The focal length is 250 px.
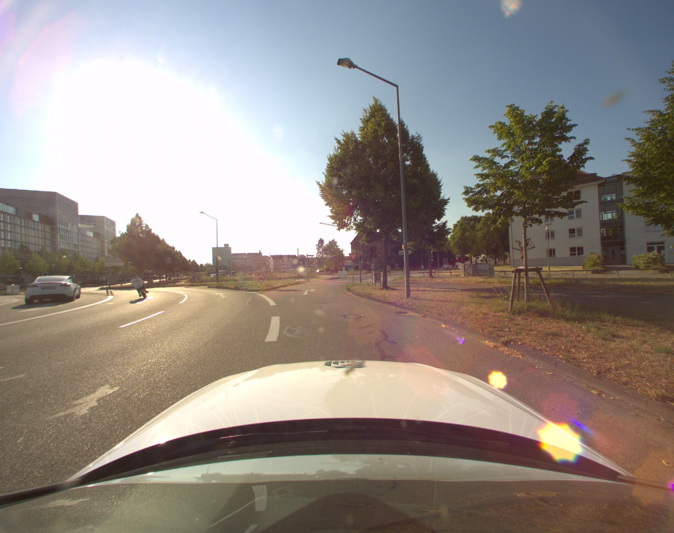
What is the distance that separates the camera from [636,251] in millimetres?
32681

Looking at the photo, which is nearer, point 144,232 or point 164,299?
point 164,299

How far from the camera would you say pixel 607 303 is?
7.80m

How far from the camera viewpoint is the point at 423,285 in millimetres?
18130

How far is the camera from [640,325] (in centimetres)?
533

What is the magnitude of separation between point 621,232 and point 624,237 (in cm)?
84

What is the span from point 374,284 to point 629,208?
14.5 meters

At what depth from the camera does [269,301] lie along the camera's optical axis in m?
12.9

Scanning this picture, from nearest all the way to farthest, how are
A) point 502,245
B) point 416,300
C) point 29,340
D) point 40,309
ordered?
1. point 29,340
2. point 416,300
3. point 40,309
4. point 502,245

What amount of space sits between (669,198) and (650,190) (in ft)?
2.09

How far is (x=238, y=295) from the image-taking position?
16.9 m

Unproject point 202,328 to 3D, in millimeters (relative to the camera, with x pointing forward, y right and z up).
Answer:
(6882, -3794, -1720)

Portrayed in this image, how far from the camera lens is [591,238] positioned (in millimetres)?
35516

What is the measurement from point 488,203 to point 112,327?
11372mm

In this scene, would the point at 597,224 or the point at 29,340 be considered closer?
the point at 29,340

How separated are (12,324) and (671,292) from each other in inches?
870

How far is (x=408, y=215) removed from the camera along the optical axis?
1375 cm

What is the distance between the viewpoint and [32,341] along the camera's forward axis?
5.95 meters

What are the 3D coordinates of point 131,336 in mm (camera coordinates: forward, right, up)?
(6243, -5213, -1745)

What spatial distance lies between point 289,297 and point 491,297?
9855mm

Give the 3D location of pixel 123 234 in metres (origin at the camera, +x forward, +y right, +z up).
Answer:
(50.82, -44.00, 6.08)

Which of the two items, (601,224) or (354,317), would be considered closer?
(354,317)

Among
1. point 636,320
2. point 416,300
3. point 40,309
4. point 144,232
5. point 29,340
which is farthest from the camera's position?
point 144,232
